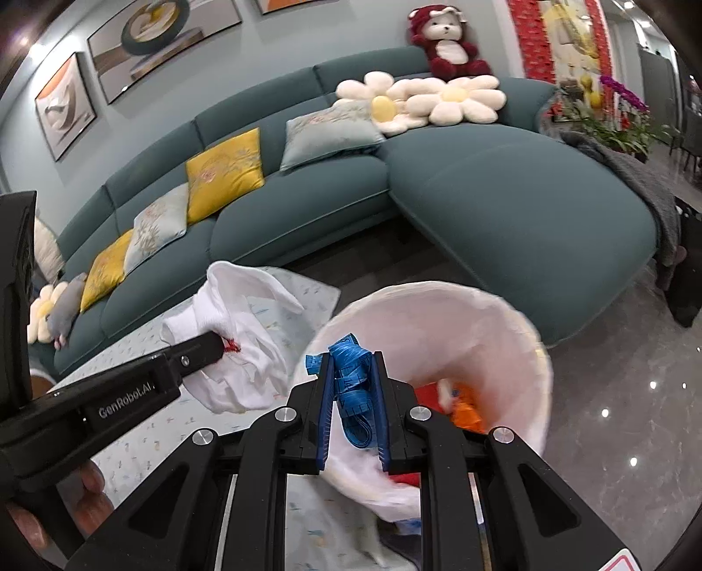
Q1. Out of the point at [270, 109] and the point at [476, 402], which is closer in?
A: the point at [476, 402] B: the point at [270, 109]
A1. A

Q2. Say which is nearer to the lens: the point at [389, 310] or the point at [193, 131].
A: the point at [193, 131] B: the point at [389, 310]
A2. B

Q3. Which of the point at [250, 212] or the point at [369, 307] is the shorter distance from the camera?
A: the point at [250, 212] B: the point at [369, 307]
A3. B

